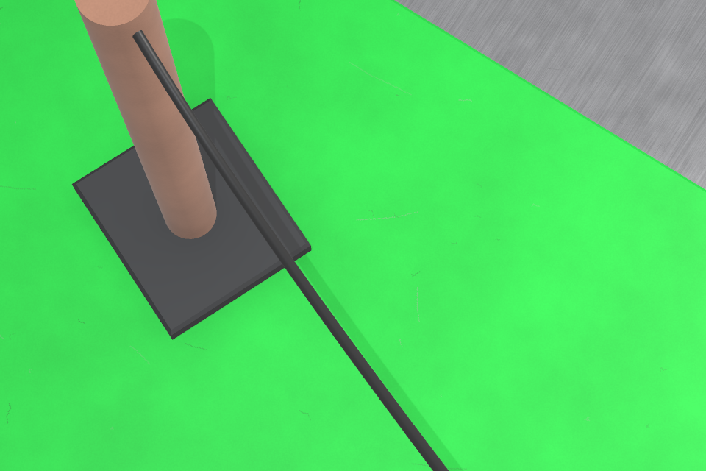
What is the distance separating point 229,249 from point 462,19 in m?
0.962

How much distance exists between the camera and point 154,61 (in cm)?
62.2

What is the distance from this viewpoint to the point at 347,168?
93.0cm

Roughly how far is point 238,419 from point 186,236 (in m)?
0.101

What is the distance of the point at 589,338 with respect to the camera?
906 millimetres

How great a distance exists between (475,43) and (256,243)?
0.948 metres

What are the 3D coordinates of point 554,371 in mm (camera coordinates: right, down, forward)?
(108, 72, 902)

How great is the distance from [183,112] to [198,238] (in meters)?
0.286

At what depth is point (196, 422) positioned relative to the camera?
895 millimetres

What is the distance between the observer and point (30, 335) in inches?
35.69

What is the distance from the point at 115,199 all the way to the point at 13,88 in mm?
93

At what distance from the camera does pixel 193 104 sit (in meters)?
0.939

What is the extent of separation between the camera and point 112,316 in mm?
909

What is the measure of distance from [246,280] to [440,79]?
159 millimetres

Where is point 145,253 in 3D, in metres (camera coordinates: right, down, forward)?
(-0.111, 0.010, 0.902)

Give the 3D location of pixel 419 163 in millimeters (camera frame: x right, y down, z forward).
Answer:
(37, -40, 931)

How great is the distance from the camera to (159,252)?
0.903 meters

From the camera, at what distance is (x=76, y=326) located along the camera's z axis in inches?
35.74
